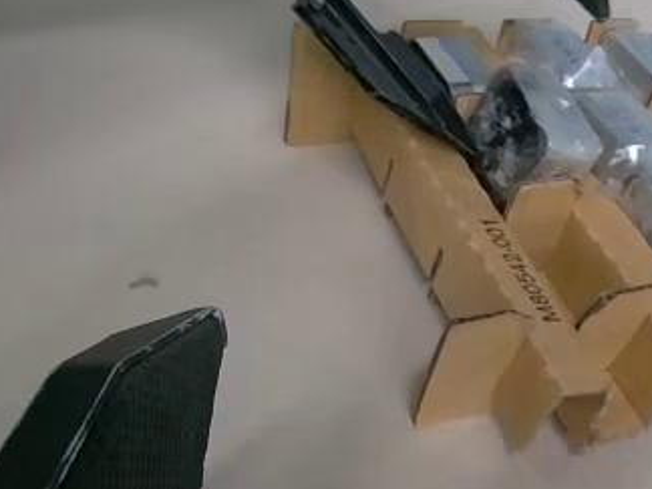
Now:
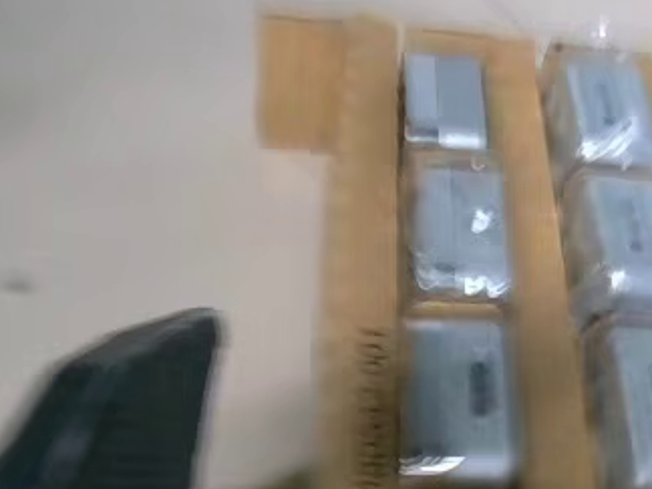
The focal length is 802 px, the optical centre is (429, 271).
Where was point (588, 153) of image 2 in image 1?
[570, 83]
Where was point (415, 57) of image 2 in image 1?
[423, 39]
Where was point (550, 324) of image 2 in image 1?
[597, 193]
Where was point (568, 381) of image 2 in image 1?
[628, 223]
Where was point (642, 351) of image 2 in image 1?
out of view
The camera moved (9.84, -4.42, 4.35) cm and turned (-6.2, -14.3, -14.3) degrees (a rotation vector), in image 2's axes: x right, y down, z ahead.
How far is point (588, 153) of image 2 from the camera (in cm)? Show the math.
In image 1: (570, 83)
Lens distortion: small
Corrected for the turn = (570, 83) rotated by (6.2, 14.3, 14.3) degrees = (858, 41)
Shift in x = 858 − 588 = 270 px
Pixels from centre = 858 − 429 = 429 px
Depth = (focal length × move right − pixels from centre × move ahead) / shift = (802 × 9.84 − 429 × 4.35) / 270 = (7891.68 − 1866.15) / 270 = 6025.53 / 270 = 22.3 cm
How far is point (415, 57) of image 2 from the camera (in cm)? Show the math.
In image 1: (423, 39)
Lens distortion: small
Corrected for the turn = (423, 39) rotated by (6.2, 14.3, 14.3) degrees = (704, -37)
Shift in x = 704 − 415 = 289 px
Pixels from centre = 704 − 429 = 275 px
Depth = (focal length × move right − pixels from centre × move ahead) / shift = (802 × 9.84 − 275 × 4.35) / 289 = (7891.68 − 1196.25) / 289 = 6695.43 / 289 = 23.2 cm
